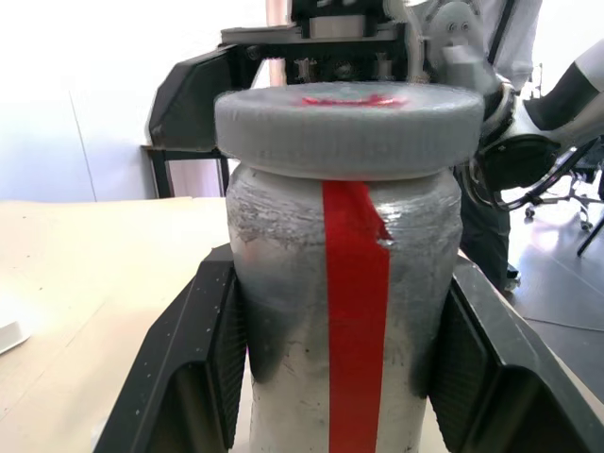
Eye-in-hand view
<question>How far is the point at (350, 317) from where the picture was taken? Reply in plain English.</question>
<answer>Roughly 6.3cm from the viewpoint.</answer>
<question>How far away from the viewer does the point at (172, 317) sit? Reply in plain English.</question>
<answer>About 6.7cm.</answer>
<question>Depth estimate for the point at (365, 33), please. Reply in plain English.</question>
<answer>It's 13.2cm away.</answer>
